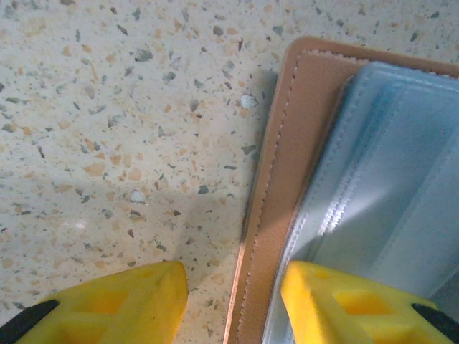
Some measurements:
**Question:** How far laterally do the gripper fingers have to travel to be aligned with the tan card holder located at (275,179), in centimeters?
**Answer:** 1.2 cm right

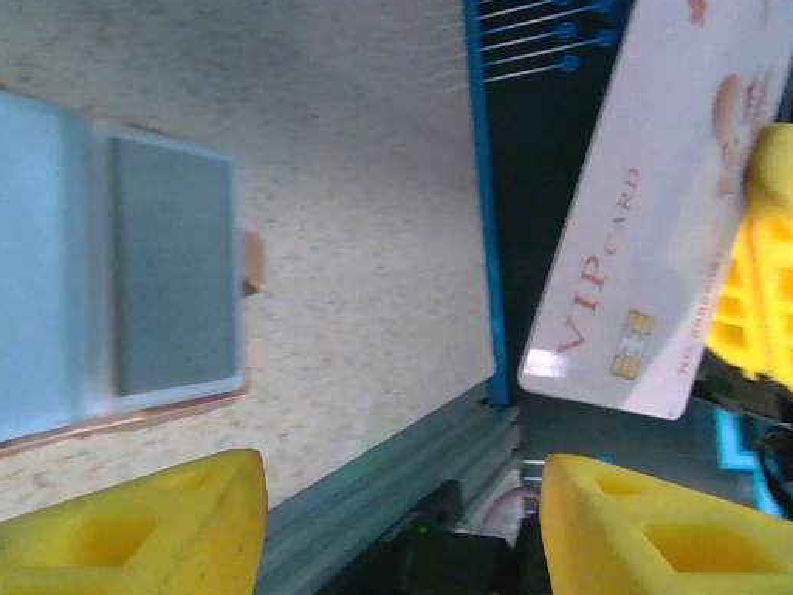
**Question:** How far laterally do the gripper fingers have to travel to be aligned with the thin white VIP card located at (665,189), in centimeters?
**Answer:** 4.2 cm right

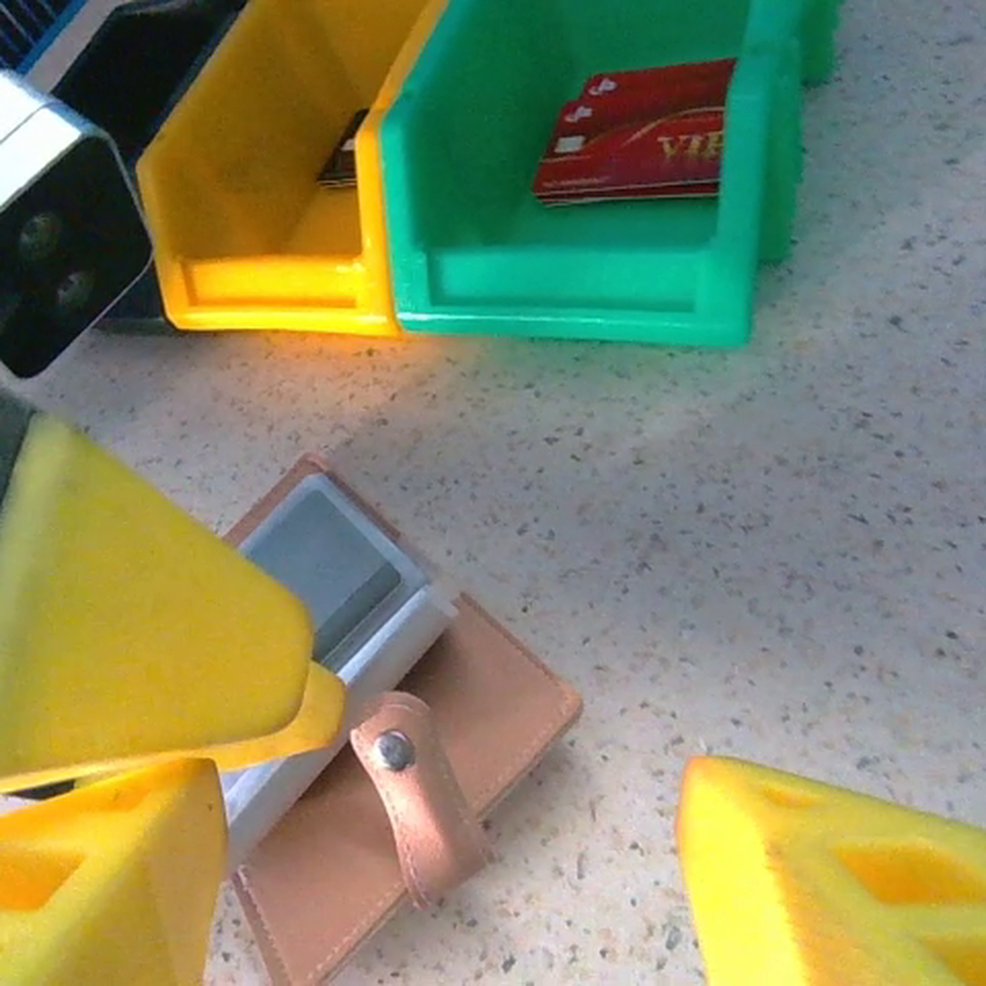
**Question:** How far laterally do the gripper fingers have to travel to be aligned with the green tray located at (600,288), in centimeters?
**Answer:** 4.7 cm right

